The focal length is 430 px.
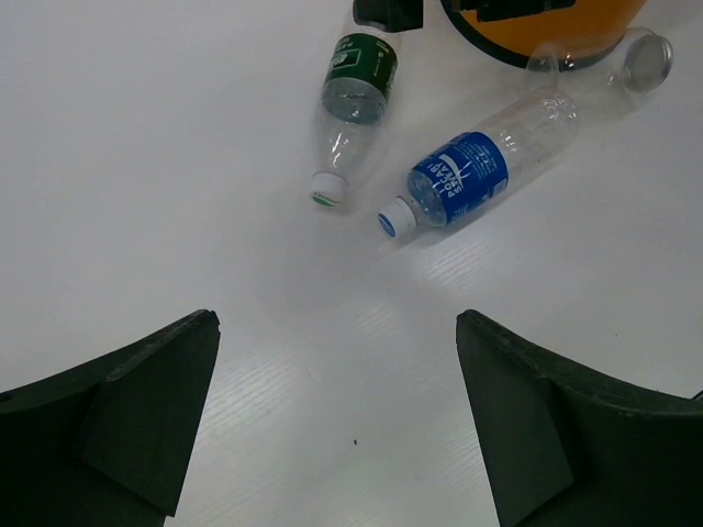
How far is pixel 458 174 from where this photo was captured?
1.166 feet

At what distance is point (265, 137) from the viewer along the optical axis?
16.57 inches

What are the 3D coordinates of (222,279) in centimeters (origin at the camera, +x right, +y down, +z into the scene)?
(-11.5, 0.8, 37.3)

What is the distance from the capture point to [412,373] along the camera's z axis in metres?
0.36

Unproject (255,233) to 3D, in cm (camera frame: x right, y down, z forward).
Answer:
(-9.0, -3.3, 38.9)

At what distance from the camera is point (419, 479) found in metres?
0.34

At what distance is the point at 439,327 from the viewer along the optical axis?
0.37 metres

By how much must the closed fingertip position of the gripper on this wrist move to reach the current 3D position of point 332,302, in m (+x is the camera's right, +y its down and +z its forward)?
(-0.013, 0.012, 0.225)

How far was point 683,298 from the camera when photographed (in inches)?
15.80

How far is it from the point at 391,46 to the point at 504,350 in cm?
37.6

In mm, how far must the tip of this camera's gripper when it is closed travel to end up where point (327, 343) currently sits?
219

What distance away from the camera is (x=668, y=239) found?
42.0cm

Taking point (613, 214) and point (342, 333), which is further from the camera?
point (613, 214)

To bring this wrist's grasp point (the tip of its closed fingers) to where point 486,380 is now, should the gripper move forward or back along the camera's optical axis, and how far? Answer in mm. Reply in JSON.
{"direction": "back", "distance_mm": 28}

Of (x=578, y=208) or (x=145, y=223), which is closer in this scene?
(x=145, y=223)

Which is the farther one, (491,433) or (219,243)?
(219,243)

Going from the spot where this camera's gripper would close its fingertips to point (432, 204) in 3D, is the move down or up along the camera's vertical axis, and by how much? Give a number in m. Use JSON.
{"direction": "up", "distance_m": 0.072}

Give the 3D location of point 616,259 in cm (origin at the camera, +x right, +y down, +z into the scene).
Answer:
(25.1, -1.0, 40.9)

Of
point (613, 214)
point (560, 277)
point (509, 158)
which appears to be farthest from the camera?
point (613, 214)

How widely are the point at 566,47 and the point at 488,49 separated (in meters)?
0.08

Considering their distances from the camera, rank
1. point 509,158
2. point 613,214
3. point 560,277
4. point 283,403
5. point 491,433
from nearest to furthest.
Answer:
point 491,433 < point 283,403 < point 509,158 < point 560,277 < point 613,214

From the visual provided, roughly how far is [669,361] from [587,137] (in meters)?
0.24

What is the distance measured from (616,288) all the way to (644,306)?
0.097 feet

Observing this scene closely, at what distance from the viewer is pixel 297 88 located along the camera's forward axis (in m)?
0.44

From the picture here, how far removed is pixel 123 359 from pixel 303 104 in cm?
38.8

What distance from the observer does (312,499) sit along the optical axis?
32.6 cm

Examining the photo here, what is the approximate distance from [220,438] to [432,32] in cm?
46.9
